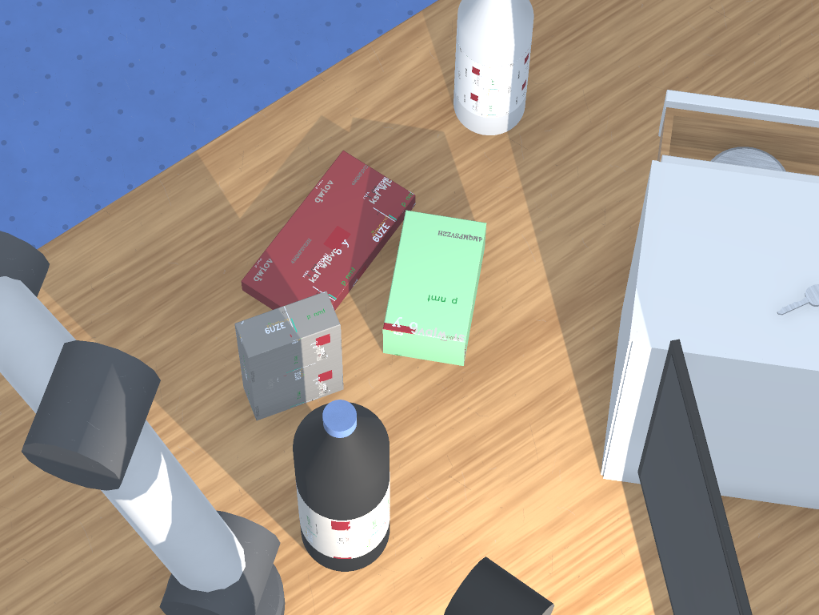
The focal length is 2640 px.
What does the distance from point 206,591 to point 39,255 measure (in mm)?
350

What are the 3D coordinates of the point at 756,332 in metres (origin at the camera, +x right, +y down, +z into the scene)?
(0.304, 0.022, 2.317)

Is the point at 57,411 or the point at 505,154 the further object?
the point at 505,154

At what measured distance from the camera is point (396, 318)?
262.8 centimetres

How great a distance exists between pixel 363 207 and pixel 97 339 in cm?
30.4

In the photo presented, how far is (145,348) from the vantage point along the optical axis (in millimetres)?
2681

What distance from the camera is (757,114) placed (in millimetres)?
2512

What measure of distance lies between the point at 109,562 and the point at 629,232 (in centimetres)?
63.3

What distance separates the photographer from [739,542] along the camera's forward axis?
8.541ft

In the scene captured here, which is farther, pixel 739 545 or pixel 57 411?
pixel 739 545

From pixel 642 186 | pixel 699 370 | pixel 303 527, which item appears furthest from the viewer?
pixel 642 186

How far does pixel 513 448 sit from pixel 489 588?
1.807 ft

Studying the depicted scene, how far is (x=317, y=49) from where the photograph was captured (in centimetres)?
364.4

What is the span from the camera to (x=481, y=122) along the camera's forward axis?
9.041 ft

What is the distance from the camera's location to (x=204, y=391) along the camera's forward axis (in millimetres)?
2663

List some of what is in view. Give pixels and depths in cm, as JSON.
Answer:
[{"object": "bottle", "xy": [342, 485], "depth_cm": 237.0}]

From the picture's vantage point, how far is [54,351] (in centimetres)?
220.0

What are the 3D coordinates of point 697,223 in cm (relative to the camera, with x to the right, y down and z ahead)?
(25.7, -7.5, 235.9)
